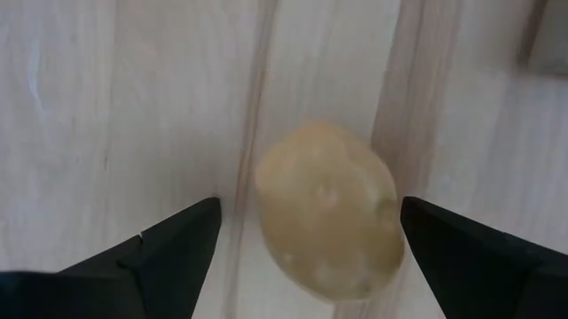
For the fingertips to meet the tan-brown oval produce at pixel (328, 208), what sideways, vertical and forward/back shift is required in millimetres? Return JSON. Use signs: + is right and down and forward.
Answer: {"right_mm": 3, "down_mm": -12, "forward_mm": -18}
